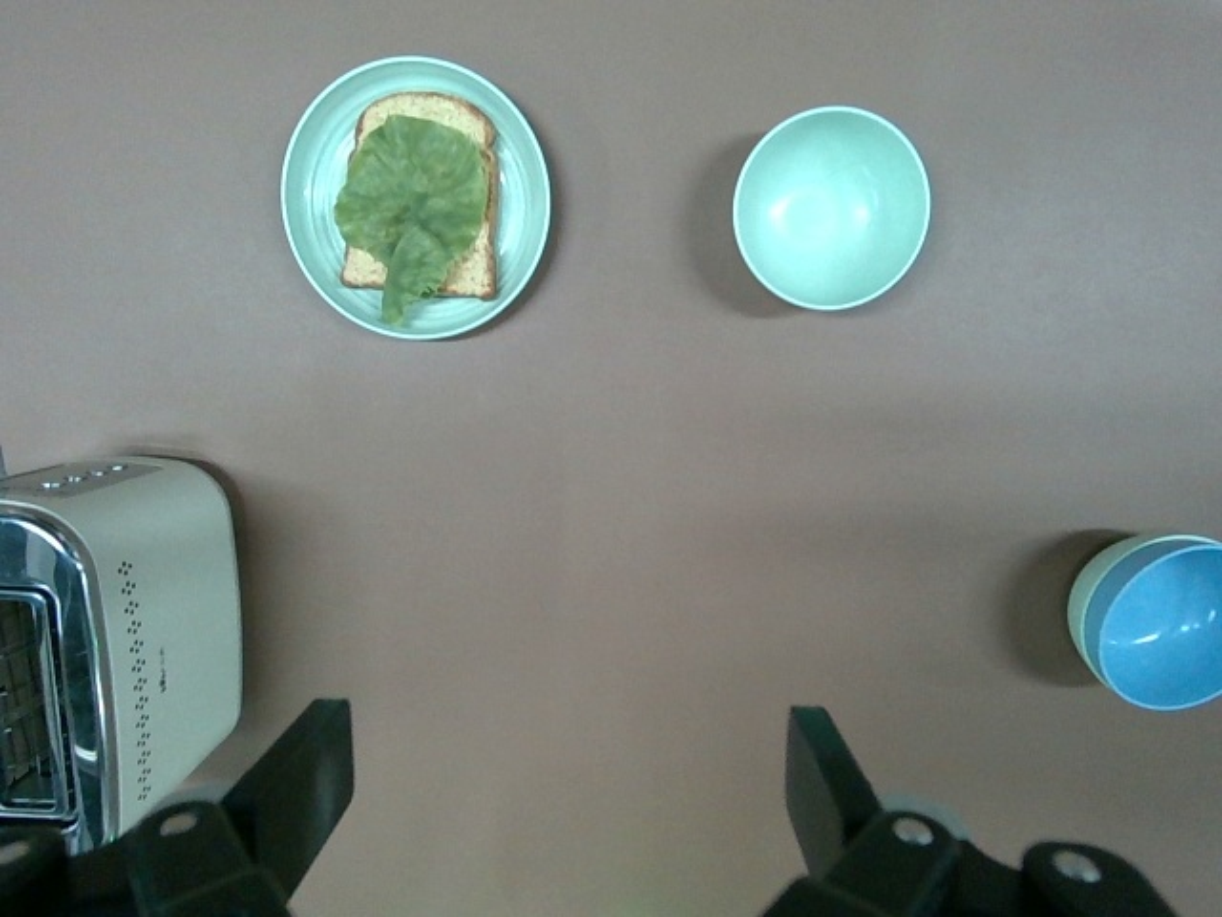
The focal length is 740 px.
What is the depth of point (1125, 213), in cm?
55.3
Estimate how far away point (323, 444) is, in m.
0.60
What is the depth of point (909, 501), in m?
0.59
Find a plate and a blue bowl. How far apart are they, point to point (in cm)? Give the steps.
Plate: pixel (312, 180), depth ≈ 54.9 cm
Blue bowl: pixel (1148, 597), depth ≈ 58.8 cm
Difference across the image ≈ 72.7 cm
Depth difference = 58.8 - 54.9 = 3.9 cm
Straight-line distance = √(difference across the image² + depth difference²) = √(72.7² + 3.9²) = 72.8 cm
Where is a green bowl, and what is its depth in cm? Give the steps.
Pixel: (833, 186)
Edges: (832, 107), (832, 308)
Span in the image = 308 - 107 = 201 px
Physical span ≈ 13.4 cm
Distance from the camera = focal length · physical span / span in the image = 740 · 13.4 / 201 = 49.3 cm
